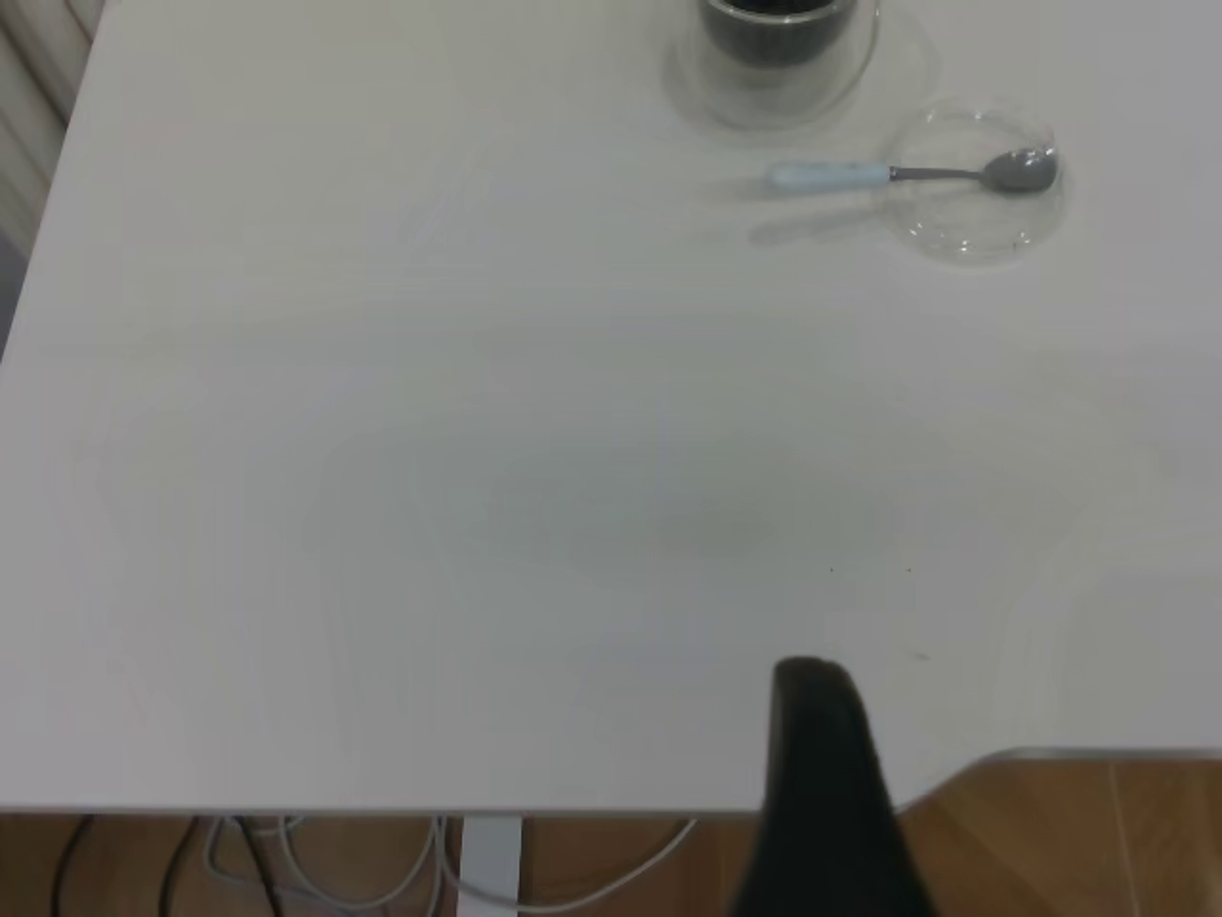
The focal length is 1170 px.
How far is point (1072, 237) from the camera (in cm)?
54.6
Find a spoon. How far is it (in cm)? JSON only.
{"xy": [1020, 170], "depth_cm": 55.7}
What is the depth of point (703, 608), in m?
0.477
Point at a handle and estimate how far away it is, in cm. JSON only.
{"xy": [787, 176], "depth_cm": 56.4}
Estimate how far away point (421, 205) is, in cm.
57.3
